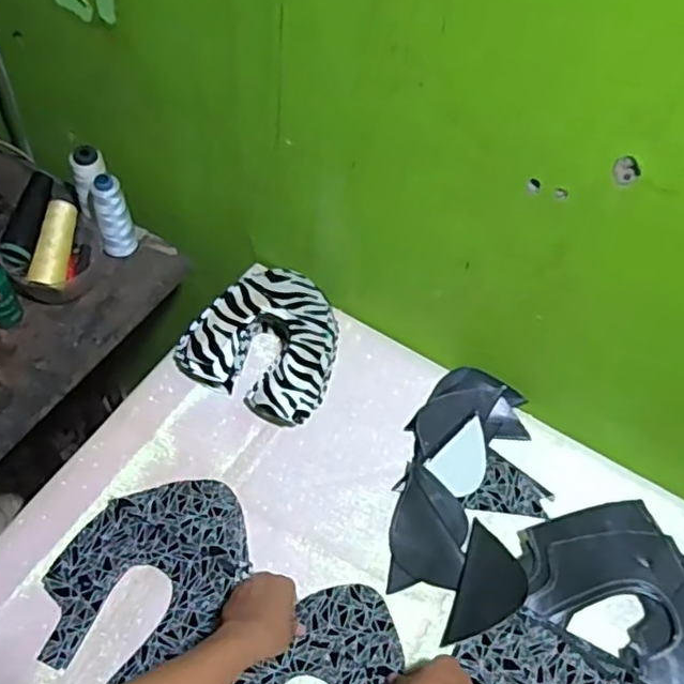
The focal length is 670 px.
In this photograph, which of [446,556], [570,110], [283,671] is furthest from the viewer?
[446,556]

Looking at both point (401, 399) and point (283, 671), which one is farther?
point (401, 399)

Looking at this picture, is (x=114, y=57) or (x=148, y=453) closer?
(x=148, y=453)

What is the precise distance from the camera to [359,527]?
0.72 m

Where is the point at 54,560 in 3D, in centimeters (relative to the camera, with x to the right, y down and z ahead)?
(-30.0, 22.9, 65.6)

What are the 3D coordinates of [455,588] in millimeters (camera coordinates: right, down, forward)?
(117, 260, 679)

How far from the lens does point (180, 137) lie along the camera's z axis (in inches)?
34.08

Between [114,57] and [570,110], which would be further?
[114,57]

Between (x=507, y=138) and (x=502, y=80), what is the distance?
47 millimetres

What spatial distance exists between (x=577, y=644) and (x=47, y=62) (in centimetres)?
93.1

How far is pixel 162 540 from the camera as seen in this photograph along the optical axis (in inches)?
26.16

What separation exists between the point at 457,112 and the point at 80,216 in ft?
1.70

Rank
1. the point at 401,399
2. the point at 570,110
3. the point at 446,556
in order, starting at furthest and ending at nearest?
the point at 401,399, the point at 446,556, the point at 570,110

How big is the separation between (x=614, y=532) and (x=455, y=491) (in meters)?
0.17

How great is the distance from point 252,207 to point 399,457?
14.38 inches

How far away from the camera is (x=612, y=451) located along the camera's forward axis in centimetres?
80.0

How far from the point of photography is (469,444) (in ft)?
2.52

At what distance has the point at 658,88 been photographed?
1.685ft

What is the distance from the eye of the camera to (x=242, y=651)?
0.50 meters

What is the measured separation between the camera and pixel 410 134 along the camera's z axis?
2.144 feet

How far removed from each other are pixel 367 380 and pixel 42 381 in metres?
0.40

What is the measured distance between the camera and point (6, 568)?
0.65 m

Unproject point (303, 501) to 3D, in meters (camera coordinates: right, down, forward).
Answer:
(-0.044, 0.183, 0.734)
